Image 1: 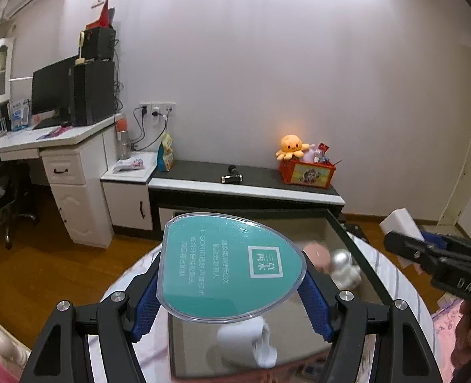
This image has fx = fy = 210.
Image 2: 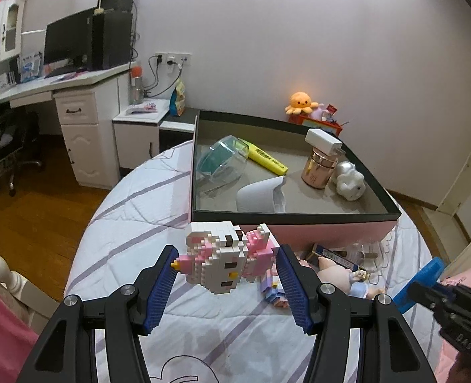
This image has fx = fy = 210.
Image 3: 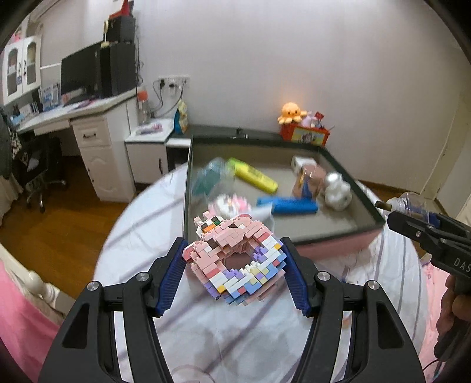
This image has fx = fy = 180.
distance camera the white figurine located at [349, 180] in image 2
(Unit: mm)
283
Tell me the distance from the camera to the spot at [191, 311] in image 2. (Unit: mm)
145
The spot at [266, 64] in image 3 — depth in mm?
1012
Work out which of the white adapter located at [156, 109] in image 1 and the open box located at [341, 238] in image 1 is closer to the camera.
open box
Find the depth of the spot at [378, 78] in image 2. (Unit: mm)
1085
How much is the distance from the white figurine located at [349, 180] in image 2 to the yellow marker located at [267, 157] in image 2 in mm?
136
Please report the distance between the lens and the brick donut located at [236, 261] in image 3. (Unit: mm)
165
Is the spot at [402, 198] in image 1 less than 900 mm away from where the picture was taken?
no
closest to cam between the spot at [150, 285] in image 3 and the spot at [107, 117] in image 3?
spot at [150, 285] in image 3
